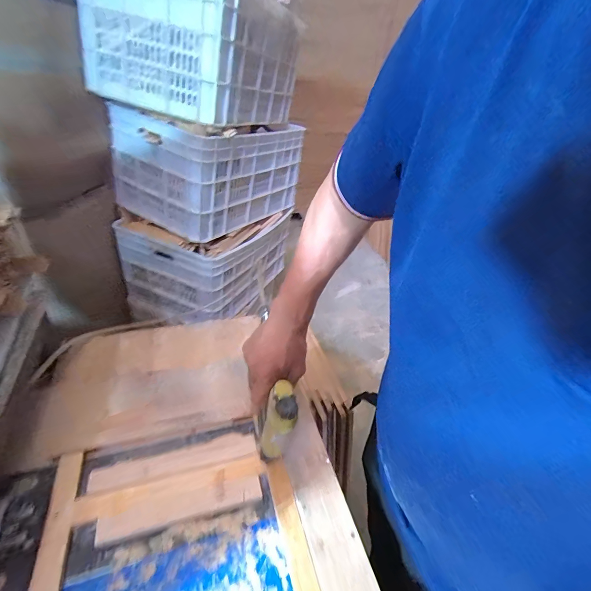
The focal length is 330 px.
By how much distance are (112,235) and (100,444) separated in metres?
0.81

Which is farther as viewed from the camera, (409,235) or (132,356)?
(132,356)

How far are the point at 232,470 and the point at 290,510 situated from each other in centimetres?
9.7

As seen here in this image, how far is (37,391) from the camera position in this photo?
548mm

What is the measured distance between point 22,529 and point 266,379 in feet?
1.10

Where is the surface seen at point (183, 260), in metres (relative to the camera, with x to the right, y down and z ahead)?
(-0.346, -0.108, 1.013)

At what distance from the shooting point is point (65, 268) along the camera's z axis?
1039mm

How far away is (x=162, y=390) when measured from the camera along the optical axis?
56.6 centimetres

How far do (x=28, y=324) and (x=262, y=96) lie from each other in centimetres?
87.6

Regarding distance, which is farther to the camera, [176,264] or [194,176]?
[176,264]

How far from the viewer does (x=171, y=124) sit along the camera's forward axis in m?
0.87

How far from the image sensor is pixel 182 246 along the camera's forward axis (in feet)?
3.34

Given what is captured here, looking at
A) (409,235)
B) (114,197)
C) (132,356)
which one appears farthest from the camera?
(114,197)

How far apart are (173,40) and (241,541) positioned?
99.3 centimetres

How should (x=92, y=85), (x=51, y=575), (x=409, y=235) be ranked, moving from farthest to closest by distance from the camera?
(x=92, y=85), (x=51, y=575), (x=409, y=235)

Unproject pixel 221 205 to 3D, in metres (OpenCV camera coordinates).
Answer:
(-0.225, -0.274, 0.997)

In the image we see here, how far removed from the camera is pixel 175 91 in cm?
82.3

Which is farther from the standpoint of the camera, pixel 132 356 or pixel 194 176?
pixel 194 176

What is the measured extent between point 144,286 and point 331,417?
81.3cm

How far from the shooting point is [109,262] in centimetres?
113.2

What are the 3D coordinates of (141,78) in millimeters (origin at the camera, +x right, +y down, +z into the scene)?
(-388, -549, 830)

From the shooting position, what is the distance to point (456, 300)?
217 millimetres

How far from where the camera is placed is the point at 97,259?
43.41 inches
